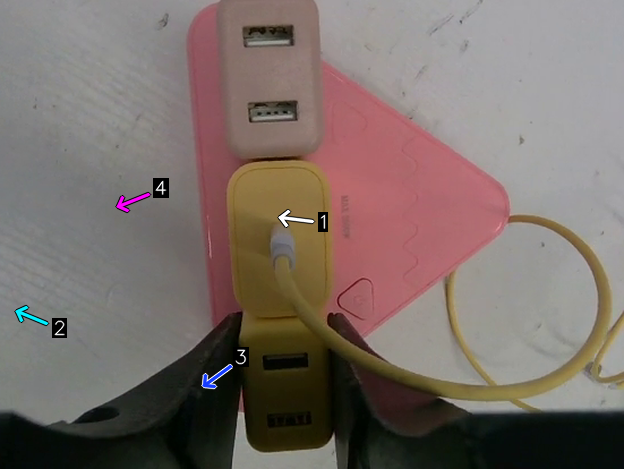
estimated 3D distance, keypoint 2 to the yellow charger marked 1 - 5.0 in.
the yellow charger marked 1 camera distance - 4.5 in.
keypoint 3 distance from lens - 3.5 in.
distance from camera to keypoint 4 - 6.9 in.
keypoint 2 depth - 6.7 in.
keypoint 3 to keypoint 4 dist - 4.4 in.
